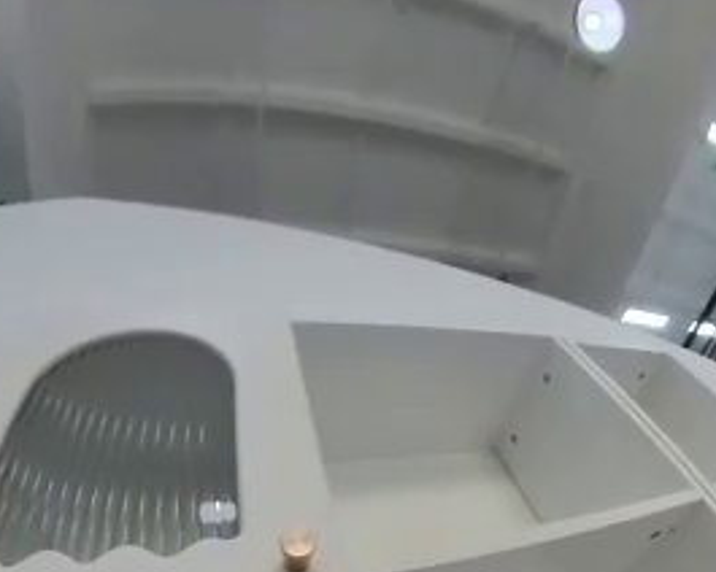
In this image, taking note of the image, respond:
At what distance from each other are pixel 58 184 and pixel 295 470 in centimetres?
382.2

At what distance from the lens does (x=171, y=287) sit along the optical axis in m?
1.07

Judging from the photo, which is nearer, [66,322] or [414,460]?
[66,322]

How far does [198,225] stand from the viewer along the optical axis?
1630 millimetres

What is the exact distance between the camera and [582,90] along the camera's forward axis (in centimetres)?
419.9

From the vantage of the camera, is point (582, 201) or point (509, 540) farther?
point (582, 201)

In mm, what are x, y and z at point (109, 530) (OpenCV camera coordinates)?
(-150, 129, 189)

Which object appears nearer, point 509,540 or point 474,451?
point 509,540

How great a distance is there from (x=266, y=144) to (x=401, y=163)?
4.484 ft

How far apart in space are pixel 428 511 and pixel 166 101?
13.827 ft

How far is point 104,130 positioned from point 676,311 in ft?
23.32

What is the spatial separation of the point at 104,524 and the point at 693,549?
534mm

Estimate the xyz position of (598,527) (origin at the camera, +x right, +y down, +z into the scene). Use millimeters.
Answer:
(192, 178, 248)

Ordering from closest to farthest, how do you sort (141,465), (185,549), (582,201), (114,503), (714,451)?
(185,549) < (114,503) < (141,465) < (714,451) < (582,201)

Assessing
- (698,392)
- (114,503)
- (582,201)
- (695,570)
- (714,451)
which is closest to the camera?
(114,503)

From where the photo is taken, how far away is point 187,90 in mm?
3729

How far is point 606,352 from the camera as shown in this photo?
59.2 centimetres

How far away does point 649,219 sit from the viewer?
4314 mm

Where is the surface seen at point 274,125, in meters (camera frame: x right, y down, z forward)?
(-0.788, -1.552, 4.065)

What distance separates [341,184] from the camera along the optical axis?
4.45m

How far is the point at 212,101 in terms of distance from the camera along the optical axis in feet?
12.56

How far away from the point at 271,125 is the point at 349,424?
4004 mm

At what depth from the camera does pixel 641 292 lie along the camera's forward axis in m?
4.84
